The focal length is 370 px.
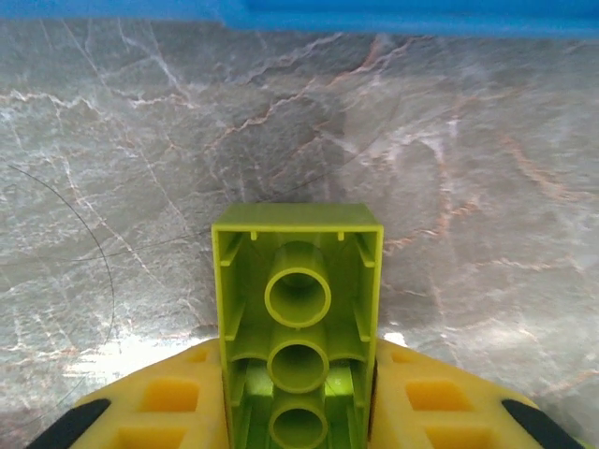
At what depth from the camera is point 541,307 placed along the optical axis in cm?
10.9

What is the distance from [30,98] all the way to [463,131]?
0.110 meters

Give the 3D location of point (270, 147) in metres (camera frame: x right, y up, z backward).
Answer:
(-0.008, 0.019, -0.095)

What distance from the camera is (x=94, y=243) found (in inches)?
3.87

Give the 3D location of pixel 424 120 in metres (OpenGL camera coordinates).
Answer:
(0.032, 0.026, -0.095)

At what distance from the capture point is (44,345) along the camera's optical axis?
4.11 inches

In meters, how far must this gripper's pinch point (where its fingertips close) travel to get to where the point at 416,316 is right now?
0.037

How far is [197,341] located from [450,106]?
0.096m

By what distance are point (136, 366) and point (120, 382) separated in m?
0.042

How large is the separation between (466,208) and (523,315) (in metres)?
0.039

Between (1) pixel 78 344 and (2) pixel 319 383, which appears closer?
(2) pixel 319 383

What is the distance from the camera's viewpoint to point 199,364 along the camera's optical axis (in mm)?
77

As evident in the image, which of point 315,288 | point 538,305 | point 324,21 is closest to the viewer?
point 324,21

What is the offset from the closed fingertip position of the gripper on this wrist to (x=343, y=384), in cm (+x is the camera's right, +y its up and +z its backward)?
(1.0, -0.7, -0.1)

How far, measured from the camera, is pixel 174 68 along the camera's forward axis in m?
0.090

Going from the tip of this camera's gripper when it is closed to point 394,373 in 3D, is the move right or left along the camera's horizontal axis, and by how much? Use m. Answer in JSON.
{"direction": "right", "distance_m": 0.018}

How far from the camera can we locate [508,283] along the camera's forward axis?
4.20 inches

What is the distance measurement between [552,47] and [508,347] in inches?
3.36

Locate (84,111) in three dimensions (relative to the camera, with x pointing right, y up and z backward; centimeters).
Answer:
(-5.5, 2.7, -9.1)

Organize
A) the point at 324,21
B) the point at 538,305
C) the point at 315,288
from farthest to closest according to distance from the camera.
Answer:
1. the point at 538,305
2. the point at 315,288
3. the point at 324,21

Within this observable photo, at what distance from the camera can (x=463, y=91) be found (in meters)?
0.094

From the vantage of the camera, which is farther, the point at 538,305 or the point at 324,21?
the point at 538,305

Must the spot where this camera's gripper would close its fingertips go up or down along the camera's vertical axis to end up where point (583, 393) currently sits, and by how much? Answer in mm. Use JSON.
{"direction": "down", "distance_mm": 20}

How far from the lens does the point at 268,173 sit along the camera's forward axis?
0.096 m

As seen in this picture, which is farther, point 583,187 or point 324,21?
point 583,187

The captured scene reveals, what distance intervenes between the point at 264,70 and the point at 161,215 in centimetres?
4.6

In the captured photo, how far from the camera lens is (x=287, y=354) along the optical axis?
89mm
